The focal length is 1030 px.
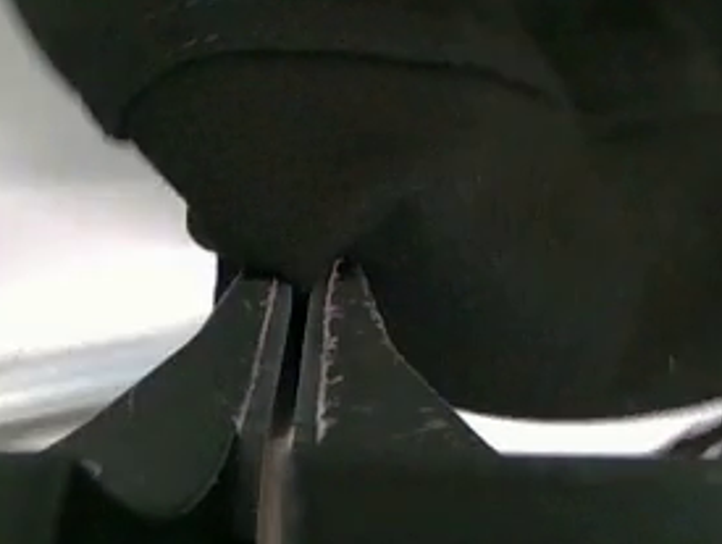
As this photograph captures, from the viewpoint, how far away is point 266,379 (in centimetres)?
9.8

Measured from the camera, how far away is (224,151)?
0.158 m

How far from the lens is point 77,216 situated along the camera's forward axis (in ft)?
0.888

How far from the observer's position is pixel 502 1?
246mm

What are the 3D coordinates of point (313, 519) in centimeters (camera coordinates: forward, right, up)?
(3.4, -0.2, -0.8)

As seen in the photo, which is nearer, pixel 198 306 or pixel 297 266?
pixel 297 266

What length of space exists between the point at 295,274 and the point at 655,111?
0.161 metres

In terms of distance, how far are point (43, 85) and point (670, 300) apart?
15.7 cm

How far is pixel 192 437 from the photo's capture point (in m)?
0.084

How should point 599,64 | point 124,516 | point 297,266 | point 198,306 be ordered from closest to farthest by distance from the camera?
point 124,516 → point 297,266 → point 599,64 → point 198,306

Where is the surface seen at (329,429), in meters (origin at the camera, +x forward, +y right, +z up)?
(0.085, -0.003, -0.013)

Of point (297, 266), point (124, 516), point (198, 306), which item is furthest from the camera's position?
point (198, 306)

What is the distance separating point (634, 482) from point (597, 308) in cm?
18.8

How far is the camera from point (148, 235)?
286 mm

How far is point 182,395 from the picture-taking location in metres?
0.093

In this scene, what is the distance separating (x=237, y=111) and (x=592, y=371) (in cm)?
9.8

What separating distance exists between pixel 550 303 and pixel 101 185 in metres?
0.128

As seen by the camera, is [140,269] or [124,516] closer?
[124,516]

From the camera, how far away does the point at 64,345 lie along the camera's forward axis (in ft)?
0.947

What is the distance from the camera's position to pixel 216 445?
0.267 ft

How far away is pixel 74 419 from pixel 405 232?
0.167 metres

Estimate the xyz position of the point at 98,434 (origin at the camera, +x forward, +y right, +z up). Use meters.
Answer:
(0.084, -0.021, -0.013)
